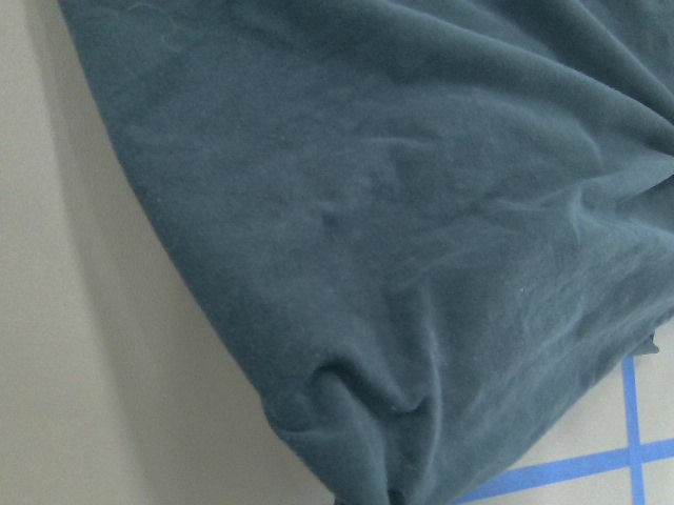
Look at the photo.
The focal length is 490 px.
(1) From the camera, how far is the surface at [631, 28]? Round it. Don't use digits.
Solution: twenty-eight centimetres
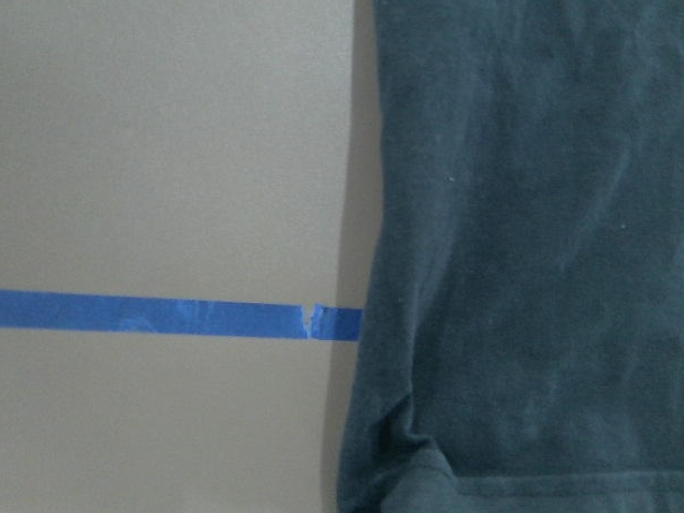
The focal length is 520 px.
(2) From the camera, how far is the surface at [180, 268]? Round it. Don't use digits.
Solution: fifteen centimetres
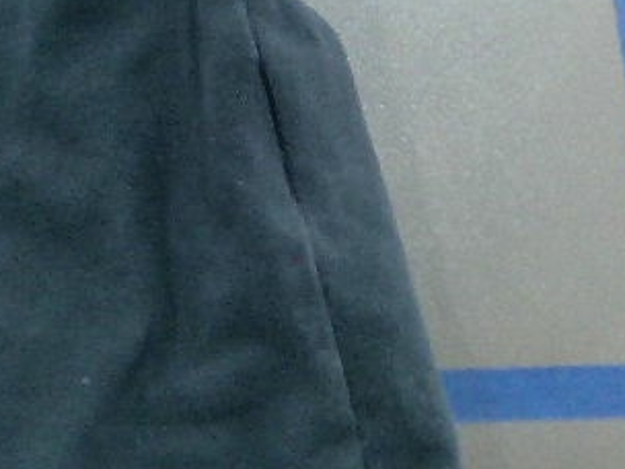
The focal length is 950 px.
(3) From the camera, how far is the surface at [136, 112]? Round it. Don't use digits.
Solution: nineteen centimetres
